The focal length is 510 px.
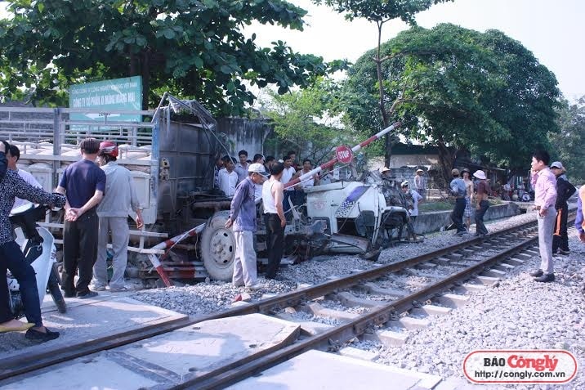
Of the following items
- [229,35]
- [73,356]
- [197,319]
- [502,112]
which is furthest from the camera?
[502,112]

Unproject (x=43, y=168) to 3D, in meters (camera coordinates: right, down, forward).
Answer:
(-4.01, -0.43, 8.24)

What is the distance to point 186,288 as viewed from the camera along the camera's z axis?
6.74m

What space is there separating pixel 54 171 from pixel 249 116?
641 centimetres

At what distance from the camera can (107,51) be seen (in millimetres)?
10727

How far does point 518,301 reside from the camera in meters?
6.49

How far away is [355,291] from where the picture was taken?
24.1 feet

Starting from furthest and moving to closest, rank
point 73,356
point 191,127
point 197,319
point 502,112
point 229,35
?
point 502,112 > point 229,35 > point 191,127 > point 197,319 > point 73,356

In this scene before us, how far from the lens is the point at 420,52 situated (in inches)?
653

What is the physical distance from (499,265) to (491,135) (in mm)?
12998

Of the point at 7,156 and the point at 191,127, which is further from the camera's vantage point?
the point at 191,127

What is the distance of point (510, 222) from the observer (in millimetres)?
20141

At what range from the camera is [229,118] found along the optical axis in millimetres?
16375

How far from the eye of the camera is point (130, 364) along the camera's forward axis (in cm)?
402

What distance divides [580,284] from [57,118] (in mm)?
8469

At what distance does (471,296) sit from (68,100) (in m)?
11.3

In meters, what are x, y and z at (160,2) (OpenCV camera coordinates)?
(-2.66, -3.88, 10.30)

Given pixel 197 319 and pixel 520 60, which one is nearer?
pixel 197 319

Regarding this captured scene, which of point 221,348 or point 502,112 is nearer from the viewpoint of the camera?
point 221,348

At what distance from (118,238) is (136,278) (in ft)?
5.62

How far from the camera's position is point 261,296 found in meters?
6.55

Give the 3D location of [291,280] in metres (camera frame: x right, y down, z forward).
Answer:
(-0.02, 1.29, 7.77)

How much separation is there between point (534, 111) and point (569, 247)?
1905 cm
